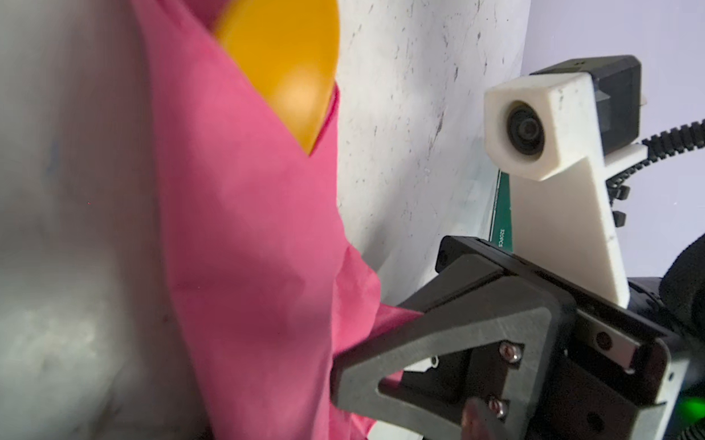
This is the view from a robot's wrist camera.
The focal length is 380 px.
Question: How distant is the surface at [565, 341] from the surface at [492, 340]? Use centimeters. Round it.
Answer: 3 centimeters

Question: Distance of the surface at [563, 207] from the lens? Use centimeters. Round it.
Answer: 14 centimeters

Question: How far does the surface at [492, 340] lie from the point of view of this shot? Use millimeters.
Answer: 132 millimeters

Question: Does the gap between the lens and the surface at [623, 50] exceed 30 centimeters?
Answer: yep

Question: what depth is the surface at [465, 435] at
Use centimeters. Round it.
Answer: 9 centimeters

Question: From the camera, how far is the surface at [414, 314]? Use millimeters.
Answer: 138 millimeters

